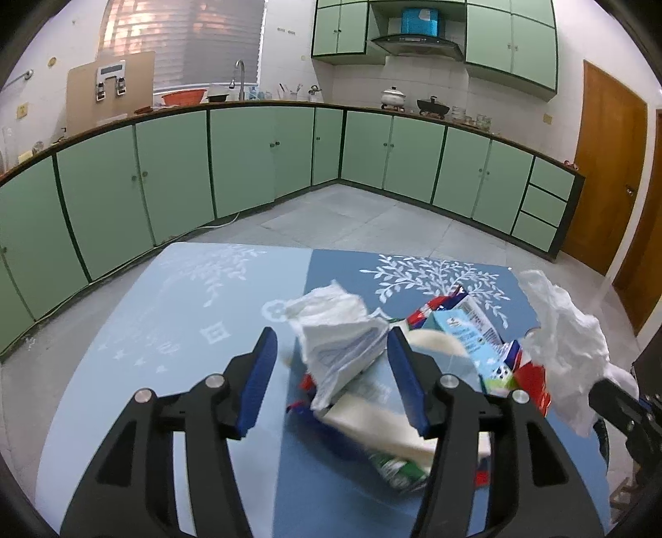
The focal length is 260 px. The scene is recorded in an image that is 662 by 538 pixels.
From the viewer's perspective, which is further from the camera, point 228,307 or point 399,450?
point 228,307

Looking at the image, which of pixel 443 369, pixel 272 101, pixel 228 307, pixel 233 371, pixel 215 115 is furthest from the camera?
pixel 272 101

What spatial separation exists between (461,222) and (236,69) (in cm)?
221.7

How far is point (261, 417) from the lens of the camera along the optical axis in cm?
16.3

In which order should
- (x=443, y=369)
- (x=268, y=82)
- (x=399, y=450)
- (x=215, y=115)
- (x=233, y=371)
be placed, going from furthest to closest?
(x=268, y=82), (x=215, y=115), (x=443, y=369), (x=399, y=450), (x=233, y=371)

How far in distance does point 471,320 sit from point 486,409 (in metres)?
0.190

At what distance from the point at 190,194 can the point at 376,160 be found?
5.243 feet

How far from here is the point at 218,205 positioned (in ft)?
4.705

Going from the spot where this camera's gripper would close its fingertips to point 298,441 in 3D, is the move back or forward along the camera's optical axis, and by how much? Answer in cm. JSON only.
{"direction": "forward", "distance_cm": 2.0}

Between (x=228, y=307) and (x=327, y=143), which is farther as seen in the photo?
(x=327, y=143)

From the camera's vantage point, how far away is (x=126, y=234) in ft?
3.237

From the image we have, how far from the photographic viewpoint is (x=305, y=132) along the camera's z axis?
69.86 inches

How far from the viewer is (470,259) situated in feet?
4.689

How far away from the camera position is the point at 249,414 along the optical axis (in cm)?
7.1

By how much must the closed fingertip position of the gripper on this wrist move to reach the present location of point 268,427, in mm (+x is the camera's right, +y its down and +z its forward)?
(-47, 79, 26)

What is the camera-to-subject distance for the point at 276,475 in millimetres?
127

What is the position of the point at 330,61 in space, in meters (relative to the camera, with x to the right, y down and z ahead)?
(-0.034, -2.348, 2.129)

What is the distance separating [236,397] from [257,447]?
4.44 inches

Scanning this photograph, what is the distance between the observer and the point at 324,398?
0.118 m

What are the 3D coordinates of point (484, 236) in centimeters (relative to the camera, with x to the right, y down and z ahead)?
(119.2, -28.2, 174.6)

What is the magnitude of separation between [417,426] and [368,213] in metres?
1.873

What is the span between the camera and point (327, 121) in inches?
75.59

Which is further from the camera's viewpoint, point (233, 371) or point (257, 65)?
point (257, 65)

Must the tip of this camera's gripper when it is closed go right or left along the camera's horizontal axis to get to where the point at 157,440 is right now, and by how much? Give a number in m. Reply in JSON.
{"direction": "left", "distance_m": 0.052}

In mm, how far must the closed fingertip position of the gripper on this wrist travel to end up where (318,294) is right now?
60

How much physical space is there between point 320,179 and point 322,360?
2.252 meters

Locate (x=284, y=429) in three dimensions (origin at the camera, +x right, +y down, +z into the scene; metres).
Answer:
(-0.035, 0.115, 0.157)
